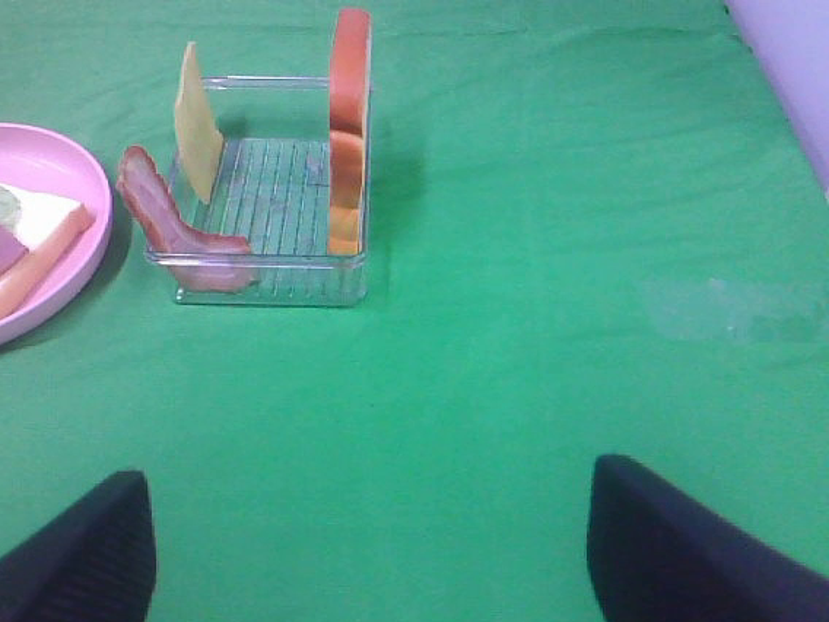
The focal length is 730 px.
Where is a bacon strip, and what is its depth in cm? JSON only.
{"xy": [143, 189], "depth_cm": 43.3}
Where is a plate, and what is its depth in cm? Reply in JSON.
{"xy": [29, 156], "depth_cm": 54.4}
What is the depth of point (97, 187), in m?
0.511
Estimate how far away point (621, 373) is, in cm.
43.6
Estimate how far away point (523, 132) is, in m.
0.588
